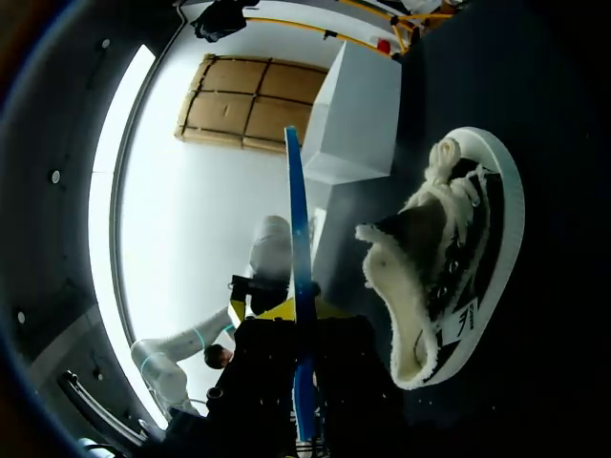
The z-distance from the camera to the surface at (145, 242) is 54 in.
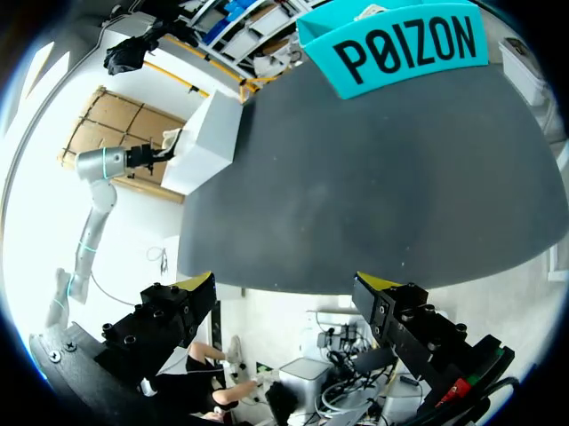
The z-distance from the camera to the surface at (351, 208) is 11 in.
